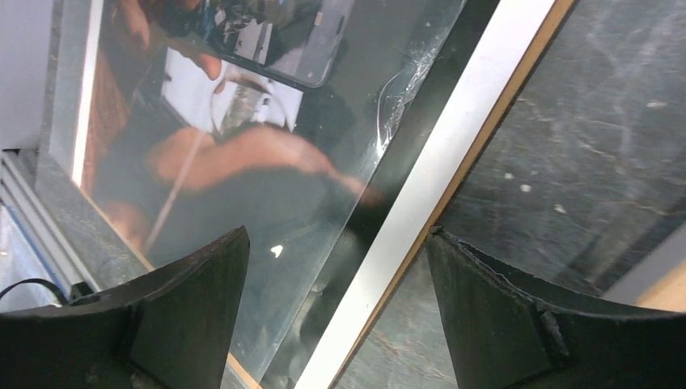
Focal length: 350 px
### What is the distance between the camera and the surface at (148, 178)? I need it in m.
0.261 m

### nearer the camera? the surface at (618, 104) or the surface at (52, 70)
The surface at (618, 104)

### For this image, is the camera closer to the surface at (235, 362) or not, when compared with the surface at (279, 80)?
Nope

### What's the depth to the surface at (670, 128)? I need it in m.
0.108 m

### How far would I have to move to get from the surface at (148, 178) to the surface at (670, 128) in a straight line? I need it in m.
0.291 m

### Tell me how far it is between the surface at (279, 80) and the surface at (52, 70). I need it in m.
0.280 m

